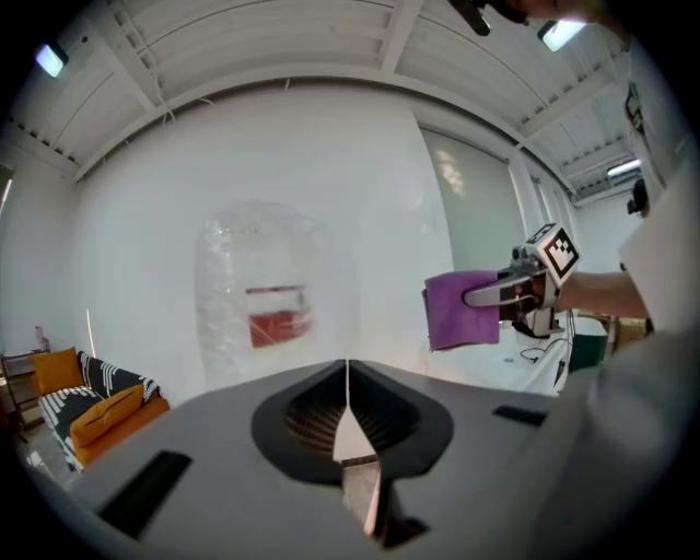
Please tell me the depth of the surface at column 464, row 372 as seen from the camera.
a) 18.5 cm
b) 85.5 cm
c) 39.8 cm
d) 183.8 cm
b
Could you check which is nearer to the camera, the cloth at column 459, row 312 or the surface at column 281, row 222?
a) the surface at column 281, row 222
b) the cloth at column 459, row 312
b
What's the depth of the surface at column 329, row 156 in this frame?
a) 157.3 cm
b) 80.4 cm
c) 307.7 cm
b
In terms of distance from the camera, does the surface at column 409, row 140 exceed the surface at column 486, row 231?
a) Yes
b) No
b
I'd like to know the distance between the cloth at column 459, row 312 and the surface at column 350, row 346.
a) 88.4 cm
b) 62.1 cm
b
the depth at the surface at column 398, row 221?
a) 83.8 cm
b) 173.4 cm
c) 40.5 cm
a
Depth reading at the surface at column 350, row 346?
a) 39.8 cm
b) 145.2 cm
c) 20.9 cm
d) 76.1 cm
d
